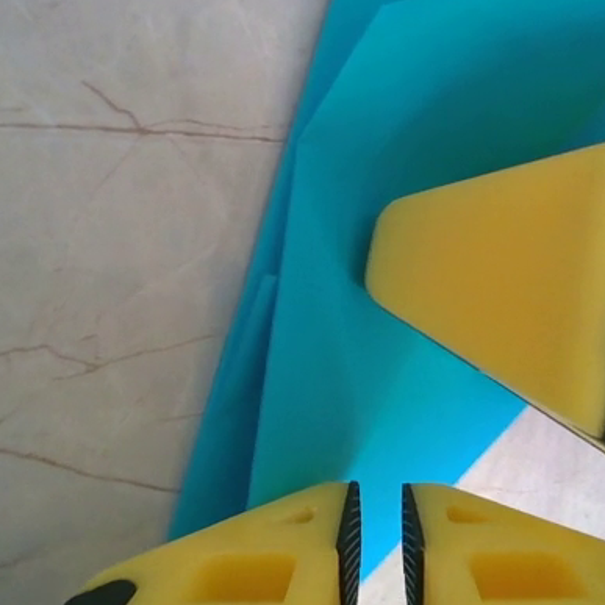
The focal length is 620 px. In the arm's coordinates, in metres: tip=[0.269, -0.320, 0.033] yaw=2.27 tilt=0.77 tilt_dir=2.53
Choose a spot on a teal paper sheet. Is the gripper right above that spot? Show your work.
Teal paper sheet: at (494, 38)
Spot straight below the gripper: (324, 476)
Error right in the image ≈ 0.027 m
Error up in the image ≈ 0.069 m
Image right, in the arm's axes = (cos(yaw), sin(yaw)) = (cos(2.27), sin(2.27)) = (-0.644, 0.765)
Image up, in the arm's axes = (-sin(yaw), cos(yaw)) = (-0.765, -0.644)
Move = error right × image right + error up × image up = 0.027 × (-0.644, 0.765) + 0.069 × (-0.765, -0.644) = (-0.070, -0.024) m
Goal = tip + move = (0.269, -0.320) + (-0.070, -0.024) = (0.199, -0.344) m
Distance to move = √((-0.070)² + (-0.024)²) = 0.074 m
Lined up (within 0.02 m)? 0.074 ≥ 0.02, so no
